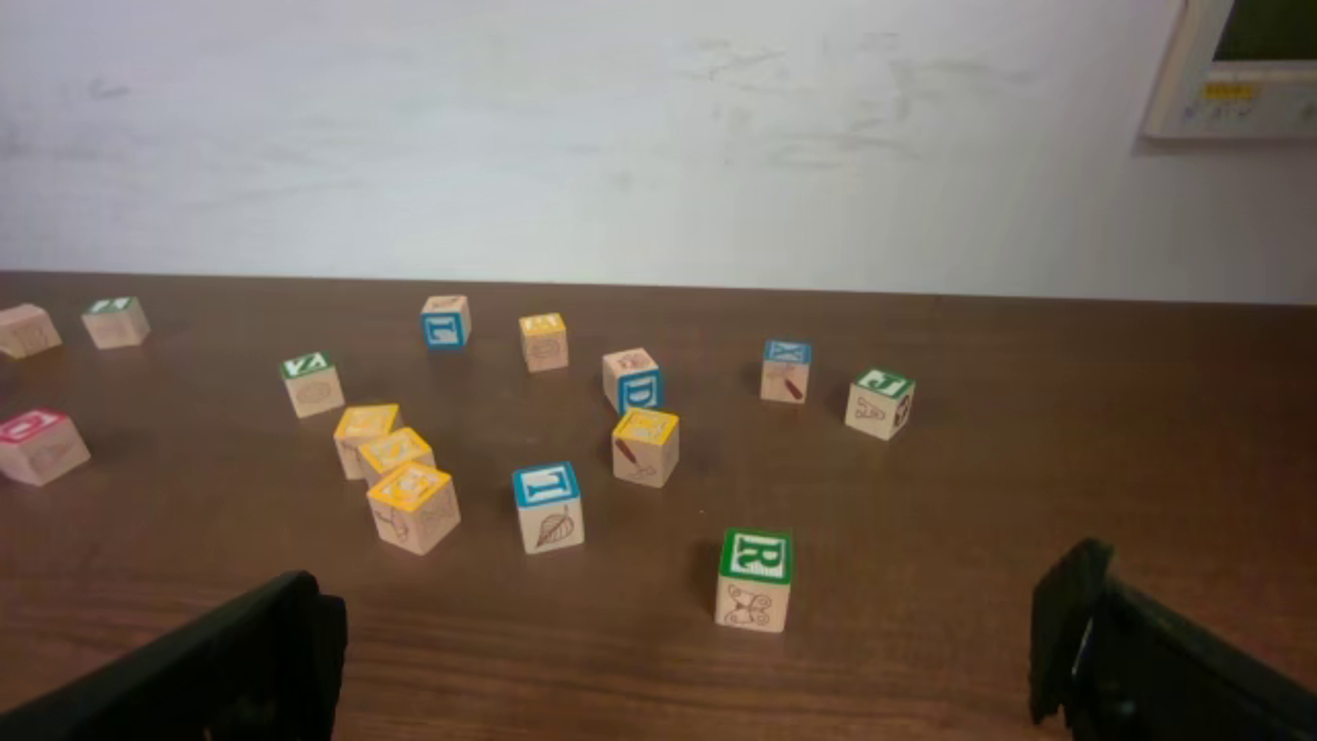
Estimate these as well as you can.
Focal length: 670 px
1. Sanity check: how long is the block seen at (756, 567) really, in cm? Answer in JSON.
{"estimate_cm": 4.2}
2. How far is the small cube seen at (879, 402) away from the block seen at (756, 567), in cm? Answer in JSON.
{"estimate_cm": 16.7}
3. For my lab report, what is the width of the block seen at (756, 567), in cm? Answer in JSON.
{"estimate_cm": 3.0}
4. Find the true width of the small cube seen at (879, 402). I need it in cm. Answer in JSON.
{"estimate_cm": 3.7}
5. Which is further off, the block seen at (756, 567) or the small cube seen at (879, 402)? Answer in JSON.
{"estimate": "small cube"}
